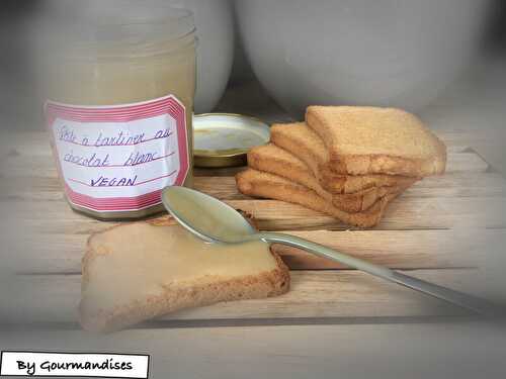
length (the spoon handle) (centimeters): 10.7
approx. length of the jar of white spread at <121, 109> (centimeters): 10.1
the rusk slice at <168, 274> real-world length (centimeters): 8.6
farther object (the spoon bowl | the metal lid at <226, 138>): metal lid
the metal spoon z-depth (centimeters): 36.2
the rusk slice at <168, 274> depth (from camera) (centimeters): 33.0
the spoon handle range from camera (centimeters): 32.7
